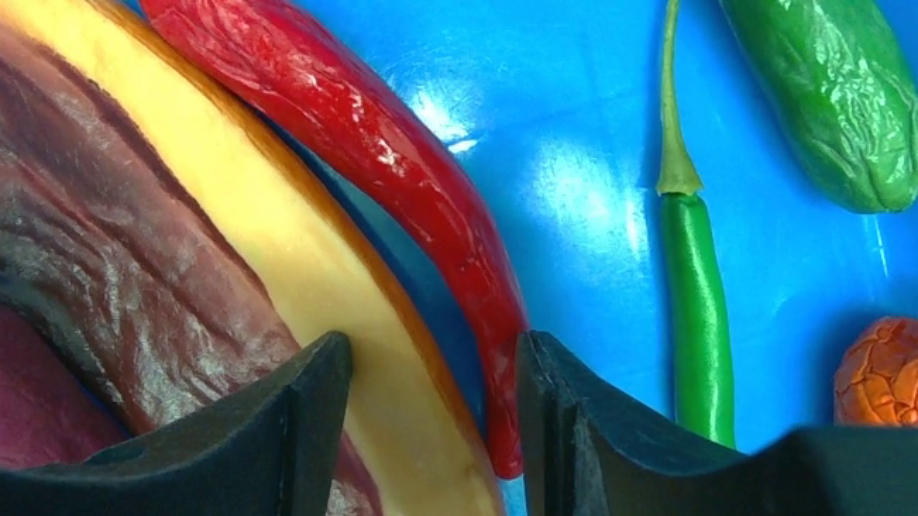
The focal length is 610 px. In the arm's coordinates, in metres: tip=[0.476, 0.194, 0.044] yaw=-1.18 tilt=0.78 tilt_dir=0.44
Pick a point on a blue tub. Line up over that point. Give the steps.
Blue tub: at (499, 19)
Going straight down, the gripper lands at: (430, 341)
Offset right in the picture ≈ 0.017 m
Offset up in the picture ≈ 0.081 m
Picture right, in the arm's axes = (cos(yaw), sin(yaw)) = (cos(-1.18), sin(-1.18)) = (0.381, -0.925)
Picture up, in the arm's axes = (-sin(yaw), cos(yaw)) = (0.925, 0.381)
Move = offset right × picture right + offset up × picture up = 0.017 × (0.381, -0.925) + 0.081 × (0.925, 0.381) = (0.081, 0.015) m
Target = tip + move = (0.476, 0.194) + (0.081, 0.015) = (0.557, 0.209) m
Length of the move = √(0.081² + 0.015²) = 0.082 m
Lined up already (within 0.02 m)? 0.082 ≥ 0.02, so no
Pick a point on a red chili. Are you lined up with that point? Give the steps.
Red chili: at (220, 11)
Going straight down, the gripper lands at: (430, 341)
Offset right in the picture ≈ -0.043 m
Offset up in the picture ≈ 0.074 m
Picture right, in the arm's axes = (cos(yaw), sin(yaw)) = (cos(-1.18), sin(-1.18)) = (0.381, -0.925)
Picture up, in the arm's axes = (-sin(yaw), cos(yaw)) = (0.925, 0.381)
Move = offset right × picture right + offset up × picture up = -0.043 × (0.381, -0.925) + 0.074 × (0.925, 0.381) = (0.052, 0.068) m
Target = tip + move = (0.476, 0.194) + (0.052, 0.068) = (0.528, 0.262) m
Length of the move = √(0.052² + 0.068²) = 0.086 m
Lined up (within 0.02 m)? 0.086 ≥ 0.02, so no
